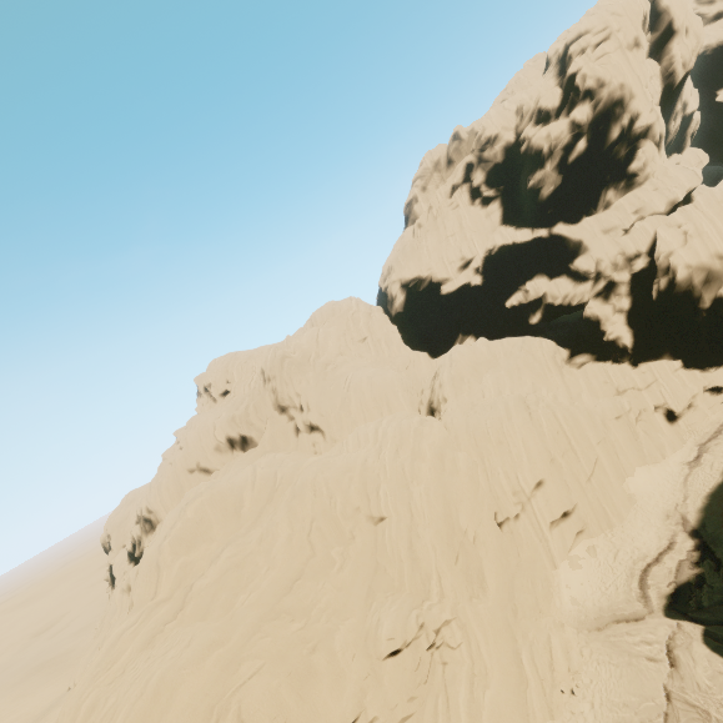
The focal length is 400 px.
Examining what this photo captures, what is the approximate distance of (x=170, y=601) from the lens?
2086cm

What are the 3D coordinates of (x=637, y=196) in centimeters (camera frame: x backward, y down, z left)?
(-3784, -1543, -2588)

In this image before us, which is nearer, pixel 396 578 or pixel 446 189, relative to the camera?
pixel 396 578

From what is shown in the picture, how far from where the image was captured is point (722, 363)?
35.7 m

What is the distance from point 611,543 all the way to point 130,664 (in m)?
28.2

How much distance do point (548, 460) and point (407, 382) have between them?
18.9 meters

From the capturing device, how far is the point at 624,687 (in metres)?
17.8

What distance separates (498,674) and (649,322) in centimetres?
3216

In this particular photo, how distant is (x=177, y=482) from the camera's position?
137ft

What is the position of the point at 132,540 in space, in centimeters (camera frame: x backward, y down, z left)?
(-4453, 2012, 2572)

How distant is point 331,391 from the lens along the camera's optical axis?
4107cm

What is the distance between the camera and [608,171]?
3942cm

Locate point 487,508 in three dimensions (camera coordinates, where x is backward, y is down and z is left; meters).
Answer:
(-27.23, 10.12, -8.63)

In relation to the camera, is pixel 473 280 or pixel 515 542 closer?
pixel 515 542

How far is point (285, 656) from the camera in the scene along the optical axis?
17524 millimetres

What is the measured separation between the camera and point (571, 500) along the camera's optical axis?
2729cm

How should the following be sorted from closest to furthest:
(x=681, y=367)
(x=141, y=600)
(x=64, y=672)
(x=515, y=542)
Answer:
(x=141, y=600), (x=515, y=542), (x=681, y=367), (x=64, y=672)

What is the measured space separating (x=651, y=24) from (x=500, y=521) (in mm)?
50082

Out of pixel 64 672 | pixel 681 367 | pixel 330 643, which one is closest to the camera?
pixel 330 643

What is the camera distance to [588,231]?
3975 centimetres

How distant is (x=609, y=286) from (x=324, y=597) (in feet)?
119

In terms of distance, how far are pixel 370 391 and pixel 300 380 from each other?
27.7ft
